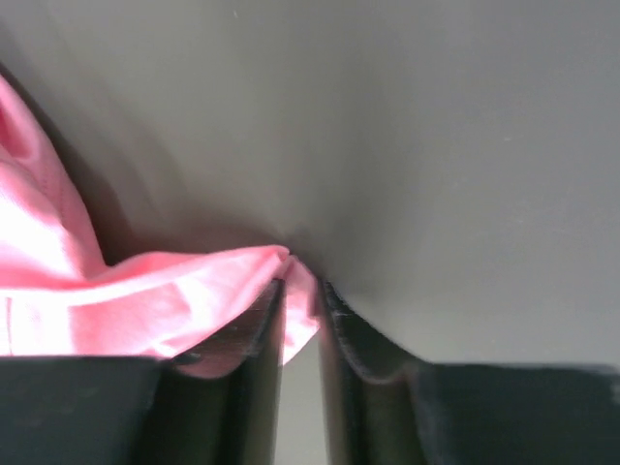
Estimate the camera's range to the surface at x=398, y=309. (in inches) 5.9 in from the camera.
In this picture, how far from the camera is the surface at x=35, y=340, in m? The camera is 0.142 m from the surface at x=35, y=340.
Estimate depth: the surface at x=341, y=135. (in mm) The camera is 129 mm from the surface at x=341, y=135.
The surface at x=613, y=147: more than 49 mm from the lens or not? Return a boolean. True
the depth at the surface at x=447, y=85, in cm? Roughly 11.7 cm.
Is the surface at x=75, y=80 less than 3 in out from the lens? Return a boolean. False
